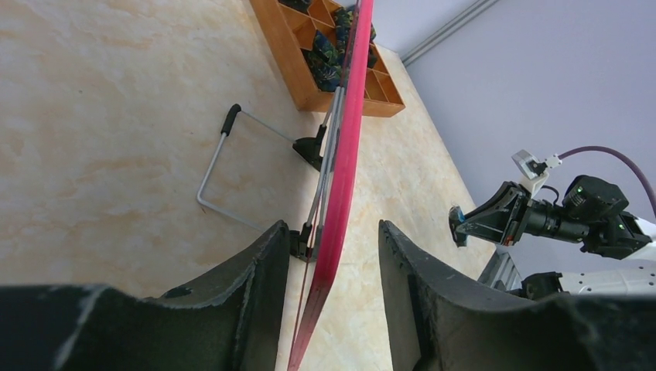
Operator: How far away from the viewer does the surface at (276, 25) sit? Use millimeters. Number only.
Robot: 539
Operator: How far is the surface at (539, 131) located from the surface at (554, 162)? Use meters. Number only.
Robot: 0.546
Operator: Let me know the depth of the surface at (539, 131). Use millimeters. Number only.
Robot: 978
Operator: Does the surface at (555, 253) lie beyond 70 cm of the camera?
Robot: yes
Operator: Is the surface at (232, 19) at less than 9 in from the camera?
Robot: no
